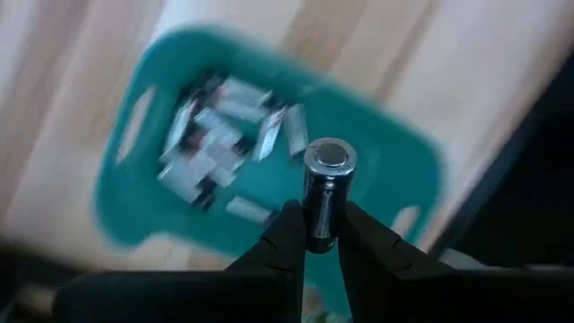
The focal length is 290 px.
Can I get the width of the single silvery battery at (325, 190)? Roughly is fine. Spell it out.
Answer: Twelve millimetres.
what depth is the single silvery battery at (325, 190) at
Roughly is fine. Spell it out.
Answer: Seventy-eight millimetres.
